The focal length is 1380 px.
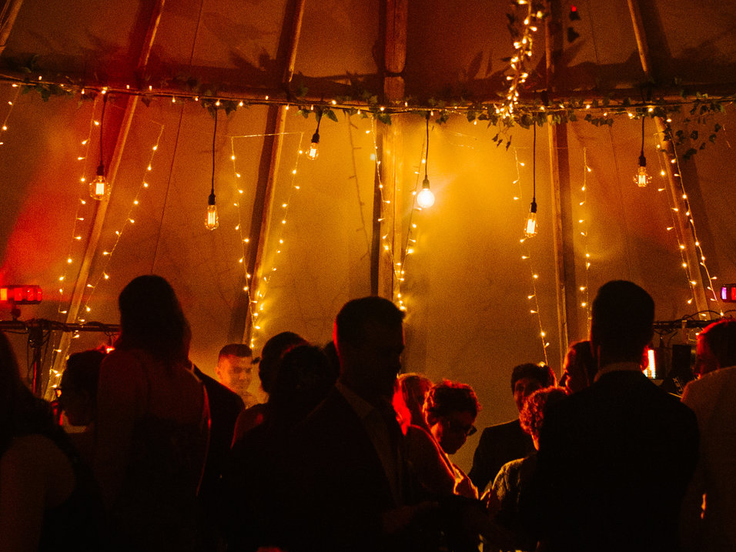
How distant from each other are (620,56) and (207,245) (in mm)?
2714

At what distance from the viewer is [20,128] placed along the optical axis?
7.89 meters

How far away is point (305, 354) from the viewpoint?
3.85 metres

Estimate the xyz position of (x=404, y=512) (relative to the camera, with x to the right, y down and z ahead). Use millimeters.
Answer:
(82, 516, 3080)

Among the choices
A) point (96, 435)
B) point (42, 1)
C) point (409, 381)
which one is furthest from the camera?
point (42, 1)

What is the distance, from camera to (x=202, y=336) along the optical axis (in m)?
8.50

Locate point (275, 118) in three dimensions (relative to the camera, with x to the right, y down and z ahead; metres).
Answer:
(-0.55, -0.94, 8.20)

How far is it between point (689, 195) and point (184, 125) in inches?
120

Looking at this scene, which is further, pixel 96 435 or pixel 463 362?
pixel 463 362

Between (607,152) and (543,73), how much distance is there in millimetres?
711

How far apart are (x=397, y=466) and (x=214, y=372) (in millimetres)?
5338

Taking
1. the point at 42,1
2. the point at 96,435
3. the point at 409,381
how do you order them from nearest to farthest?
1. the point at 96,435
2. the point at 409,381
3. the point at 42,1

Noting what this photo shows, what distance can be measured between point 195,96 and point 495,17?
5.78ft

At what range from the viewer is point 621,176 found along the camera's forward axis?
832cm

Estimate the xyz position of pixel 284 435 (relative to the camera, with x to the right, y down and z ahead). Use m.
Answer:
(-0.19, 0.36, 3.16)

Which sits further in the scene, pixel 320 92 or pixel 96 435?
pixel 320 92

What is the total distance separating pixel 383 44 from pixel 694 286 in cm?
243

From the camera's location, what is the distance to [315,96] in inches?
315

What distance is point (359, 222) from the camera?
27.8ft

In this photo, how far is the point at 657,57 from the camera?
303 inches

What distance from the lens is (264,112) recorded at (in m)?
8.23

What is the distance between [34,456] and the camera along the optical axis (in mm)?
2596

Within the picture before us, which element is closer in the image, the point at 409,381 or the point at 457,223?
the point at 409,381
